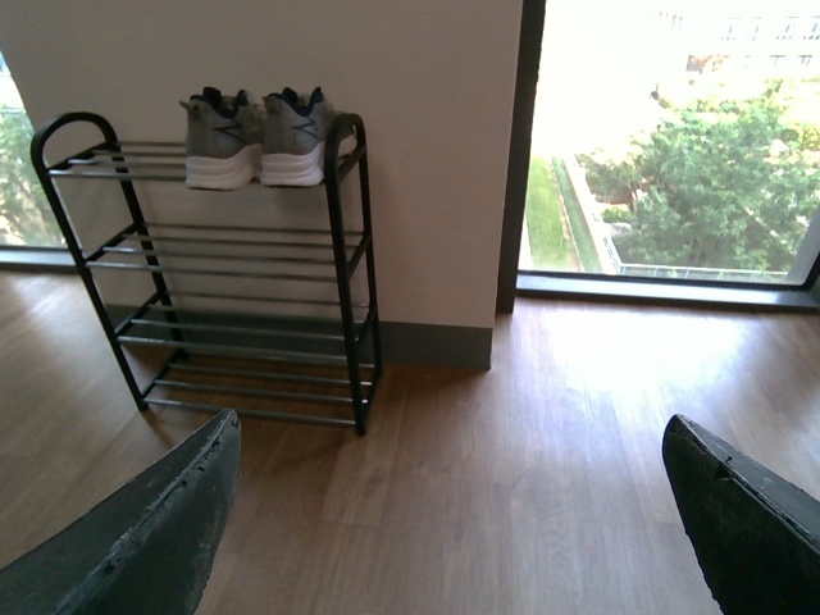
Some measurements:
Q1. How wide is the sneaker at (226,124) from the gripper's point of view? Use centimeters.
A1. 10.4

